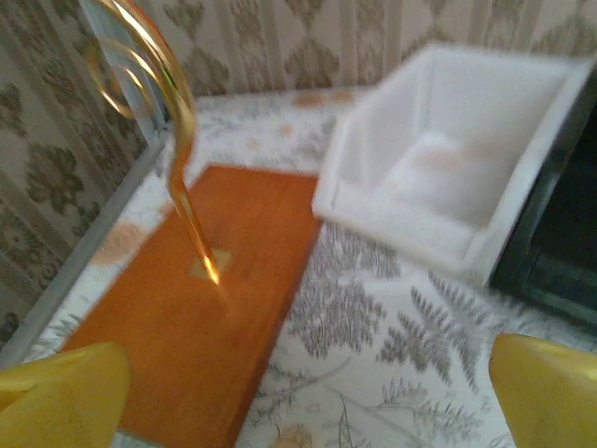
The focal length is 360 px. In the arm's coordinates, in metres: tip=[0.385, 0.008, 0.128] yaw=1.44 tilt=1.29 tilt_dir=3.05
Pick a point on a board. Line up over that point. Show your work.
Board: at (187, 317)
Going straight down, the gripper lands: below the picture
Gap right in the picture: about -0.083 m
Gap up in the picture: about 0.078 m
Picture right, in the arm's axes = (cos(yaw), sin(yaw)) = (cos(1.44), sin(1.44)) = (0.130, 0.991)
Picture up, in the arm's axes = (-sin(yaw), cos(yaw)) = (-0.991, 0.130)
Move = gap right * picture right + gap up * picture up = -0.083 * (0.130, 0.991) + 0.078 * (-0.991, 0.130) = (-0.088, -0.072) m
Goal = tip + move = (0.385, 0.008) + (-0.088, -0.072) = (0.297, -0.064) m
Length of the move = sqrt((-0.088)^2 + (-0.072)^2) = 0.114 m
Lined up to begin with (within 0.02 m)? 0.114 >= 0.02, so no
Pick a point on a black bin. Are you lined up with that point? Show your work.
Black bin: at (560, 233)
Going straight down, the gripper lands: below the picture
Gap right in the picture: about 0.163 m
Gap up in the picture: about 0.132 m
Picture right, in the arm's axes = (cos(yaw), sin(yaw)) = (cos(1.44), sin(1.44)) = (0.130, 0.991)
Picture up, in the arm's axes = (-sin(yaw), cos(yaw)) = (-0.991, 0.130)
Move = gap right * picture right + gap up * picture up = 0.163 * (0.130, 0.991) + 0.132 * (-0.991, 0.130) = (-0.110, 0.179) m
Goal = tip + move = (0.385, 0.008) + (-0.110, 0.179) = (0.275, 0.187) m
Length of the move = sqrt((-0.110)^2 + 0.179^2) = 0.210 m
Lined up (within 0.02 m)? 0.210 >= 0.02, so no
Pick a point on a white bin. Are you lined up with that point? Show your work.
White bin: at (448, 177)
Going straight down, the gripper lands: below the picture
Gap right in the picture: about 0.109 m
Gap up in the picture: about 0.205 m
Picture right, in the arm's axes = (cos(yaw), sin(yaw)) = (cos(1.44), sin(1.44)) = (0.130, 0.991)
Picture up, in the arm's axes = (-sin(yaw), cos(yaw)) = (-0.991, 0.130)
Move = gap right * picture right + gap up * picture up = 0.109 * (0.130, 0.991) + 0.205 * (-0.991, 0.130) = (-0.189, 0.135) m
Goal = tip + move = (0.385, 0.008) + (-0.189, 0.135) = (0.196, 0.143) m
Length of the move = sqrt((-0.189)^2 + 0.135^2) = 0.232 m
Lined up (within 0.02 m)? 0.232 >= 0.02, so no
